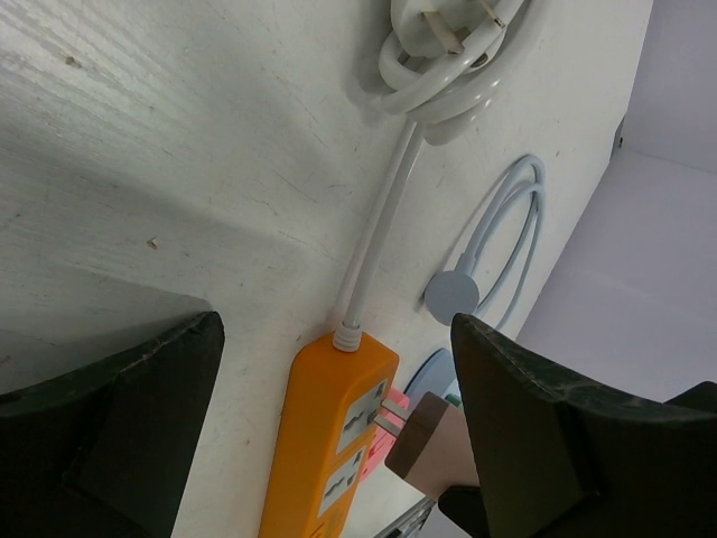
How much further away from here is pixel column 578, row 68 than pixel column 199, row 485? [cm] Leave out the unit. 18.0
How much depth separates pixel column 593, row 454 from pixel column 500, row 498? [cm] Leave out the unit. 3.9
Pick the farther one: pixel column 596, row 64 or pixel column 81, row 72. pixel column 596, row 64
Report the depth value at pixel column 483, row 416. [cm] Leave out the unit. 11.3
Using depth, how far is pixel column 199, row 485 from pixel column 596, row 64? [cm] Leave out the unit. 46.8
